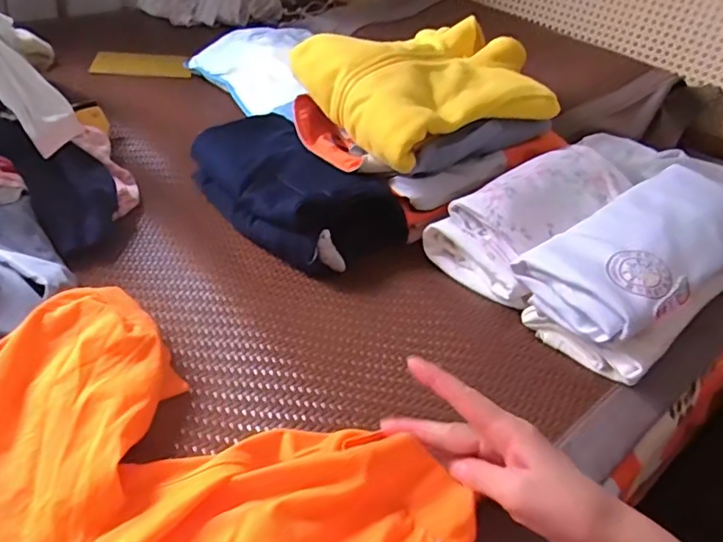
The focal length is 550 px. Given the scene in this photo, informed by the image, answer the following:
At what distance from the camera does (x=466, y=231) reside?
1.999ft

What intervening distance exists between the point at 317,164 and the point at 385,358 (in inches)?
10.79

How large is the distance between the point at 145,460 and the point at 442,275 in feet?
1.203

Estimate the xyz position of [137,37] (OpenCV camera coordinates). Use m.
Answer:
(-0.473, -0.491, 1.151)

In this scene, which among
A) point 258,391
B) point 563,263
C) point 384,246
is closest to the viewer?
point 258,391

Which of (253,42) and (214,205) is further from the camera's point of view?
(253,42)

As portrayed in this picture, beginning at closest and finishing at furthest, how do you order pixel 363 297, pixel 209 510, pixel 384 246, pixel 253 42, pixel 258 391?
pixel 209 510 → pixel 258 391 → pixel 363 297 → pixel 384 246 → pixel 253 42

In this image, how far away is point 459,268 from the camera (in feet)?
2.061

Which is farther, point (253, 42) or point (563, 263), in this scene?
point (253, 42)

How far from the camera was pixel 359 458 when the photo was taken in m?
0.382

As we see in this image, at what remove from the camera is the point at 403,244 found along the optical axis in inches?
26.65

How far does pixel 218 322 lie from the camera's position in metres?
0.529

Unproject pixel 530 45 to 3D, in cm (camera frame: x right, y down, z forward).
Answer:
(31.4, -41.8, 106.0)

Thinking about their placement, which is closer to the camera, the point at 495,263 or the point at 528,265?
the point at 528,265

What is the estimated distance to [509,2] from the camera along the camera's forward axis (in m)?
1.189

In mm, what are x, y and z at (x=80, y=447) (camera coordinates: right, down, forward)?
(-193, 122, 367)

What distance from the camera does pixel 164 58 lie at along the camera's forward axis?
1.034 meters

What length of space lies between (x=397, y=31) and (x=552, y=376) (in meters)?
0.716

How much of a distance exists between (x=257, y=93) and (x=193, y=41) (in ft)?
1.219

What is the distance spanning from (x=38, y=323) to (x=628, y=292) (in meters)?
0.493

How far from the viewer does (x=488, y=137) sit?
665 millimetres

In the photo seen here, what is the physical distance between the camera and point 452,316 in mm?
576

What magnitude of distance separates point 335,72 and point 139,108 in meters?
0.440
